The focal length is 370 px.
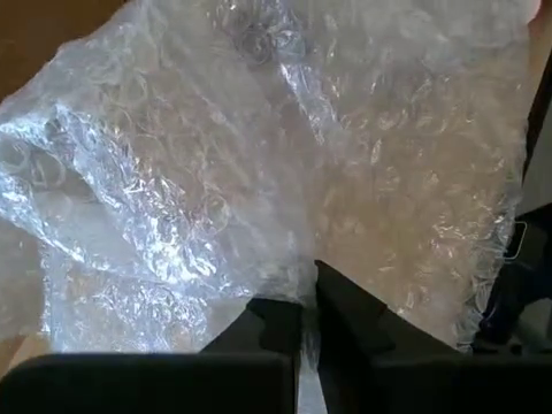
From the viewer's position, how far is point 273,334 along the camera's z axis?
6.3cm

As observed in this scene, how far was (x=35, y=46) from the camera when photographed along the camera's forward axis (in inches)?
14.95

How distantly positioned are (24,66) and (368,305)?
17.29 inches

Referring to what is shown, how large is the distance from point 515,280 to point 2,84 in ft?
1.835

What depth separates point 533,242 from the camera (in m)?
0.374

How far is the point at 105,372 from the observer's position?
0.034m

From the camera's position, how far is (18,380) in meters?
0.034

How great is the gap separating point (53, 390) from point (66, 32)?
0.454 m

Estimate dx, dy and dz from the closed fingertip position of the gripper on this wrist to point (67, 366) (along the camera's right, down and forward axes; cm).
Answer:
(-2.7, -0.5, -7.6)

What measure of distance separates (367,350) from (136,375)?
3.8 cm

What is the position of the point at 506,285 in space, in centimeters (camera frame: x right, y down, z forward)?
(24.3, 8.3, 39.3)

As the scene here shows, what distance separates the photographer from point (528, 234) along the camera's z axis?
375 millimetres

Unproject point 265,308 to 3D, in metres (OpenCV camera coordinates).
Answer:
(-0.002, 0.020, 0.073)

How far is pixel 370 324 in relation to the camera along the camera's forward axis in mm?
67

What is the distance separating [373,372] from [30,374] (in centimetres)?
4.4

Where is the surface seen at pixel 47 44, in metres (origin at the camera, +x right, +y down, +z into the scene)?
(-0.239, -0.170, 0.383)

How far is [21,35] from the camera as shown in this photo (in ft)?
1.242

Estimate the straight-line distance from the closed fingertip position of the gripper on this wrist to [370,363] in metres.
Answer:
0.053

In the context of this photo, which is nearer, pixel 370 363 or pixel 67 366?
pixel 67 366

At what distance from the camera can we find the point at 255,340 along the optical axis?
0.199ft
